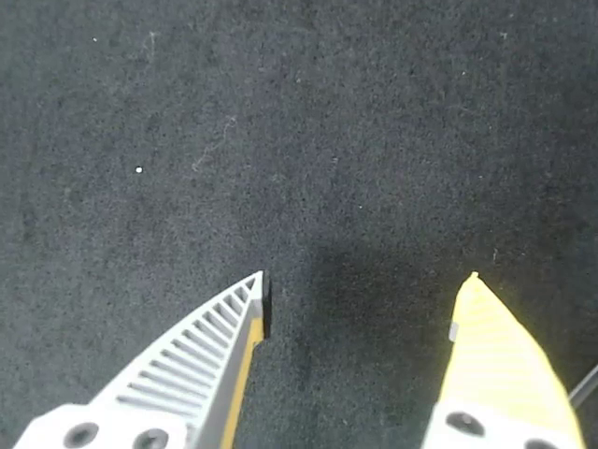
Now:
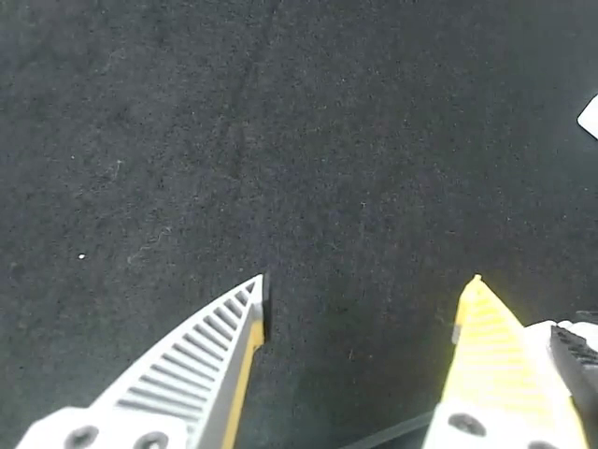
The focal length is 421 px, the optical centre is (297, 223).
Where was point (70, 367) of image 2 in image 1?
[144, 291]
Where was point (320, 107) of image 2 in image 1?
out of view
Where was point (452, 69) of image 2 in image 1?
out of view
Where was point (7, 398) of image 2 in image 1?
[89, 332]
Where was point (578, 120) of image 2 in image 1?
out of view
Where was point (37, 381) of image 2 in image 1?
[114, 310]
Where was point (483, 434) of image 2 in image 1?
on the gripper
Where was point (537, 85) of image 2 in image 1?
out of view
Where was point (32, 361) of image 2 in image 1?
[102, 290]
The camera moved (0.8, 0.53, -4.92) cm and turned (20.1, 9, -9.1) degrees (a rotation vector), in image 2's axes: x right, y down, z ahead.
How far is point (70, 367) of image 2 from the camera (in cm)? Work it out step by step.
In image 1: (144, 291)
Lens distortion: small
With the camera's turn undone = (144, 291) rotated by (-20.1, -9, 9.1) degrees = (14, 433)
Parallax in y = 433 - 367 = 66 px
Pixels from centre = 433 - 223 = 210 px
Depth = (focal length · move down - pixels from centre · move ahead) / parallax = (421 · 0.53 - 210 · (-4.92)) / 66 = (223.13 - (-1033.2)) / 66 = 1256.33 / 66 = 19.0 cm
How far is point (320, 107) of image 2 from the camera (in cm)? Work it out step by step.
In image 1: out of view, so can't triangulate
Depth ≈ 26.6 cm
